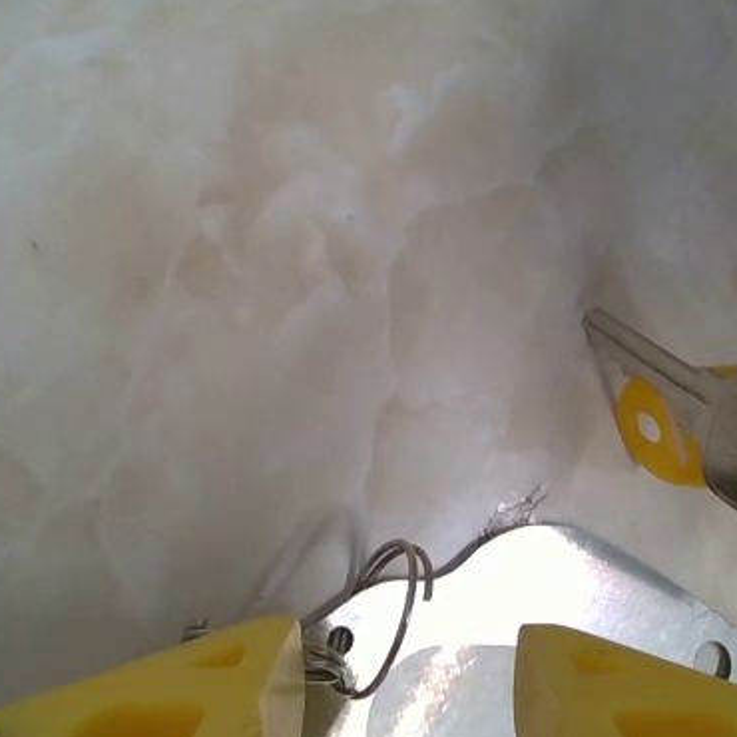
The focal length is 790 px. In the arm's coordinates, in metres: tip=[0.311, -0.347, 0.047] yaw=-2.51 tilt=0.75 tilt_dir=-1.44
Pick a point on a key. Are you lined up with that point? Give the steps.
Key: at (734, 411)
Spot straight below the gripper: (329, 627)
Error right in the image ~ 0.054 m
Error up in the image ~ 0.033 m
Image right, in the arm's axes = (cos(yaw), sin(yaw)) = (cos(-2.51), sin(-2.51)) = (-0.807, -0.590)
Image up, in the arm's axes = (-sin(yaw), cos(yaw)) = (0.590, -0.807)
Move = error right * image right + error up * image up = 0.054 * (-0.807, -0.590) + 0.033 * (0.590, -0.807) = (-0.024, -0.058) m
New position = tip + move = (0.311, -0.347) + (-0.024, -0.058) = (0.287, -0.405) m
Distance to move = sqrt((-0.024)**2 + (-0.058)**2) = 0.063 m
Lined up (within 0.02 m)? 0.063 >= 0.02, so no
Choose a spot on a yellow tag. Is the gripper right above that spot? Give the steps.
Yellow tag: at (654, 441)
Spot straight below the gripper: (329, 627)
Error right in the image ~ 0.058 m
Error up in the image ~ 0.030 m
Image right, in the arm's axes = (cos(yaw), sin(yaw)) = (cos(-2.51), sin(-2.51)) = (-0.807, -0.590)
Image up, in the arm's axes = (-sin(yaw), cos(yaw)) = (0.590, -0.807)
Move = error right * image right + error up * image up = 0.058 * (-0.807, -0.590) + 0.030 * (0.590, -0.807) = (-0.029, -0.058) m
New position = tip + move = (0.311, -0.347) + (-0.029, -0.058) = (0.282, -0.405) m
Distance to move = sqrt((-0.029)**2 + (-0.058)**2) = 0.065 m
Lined up (within 0.02 m)? 0.065 >= 0.02, so no
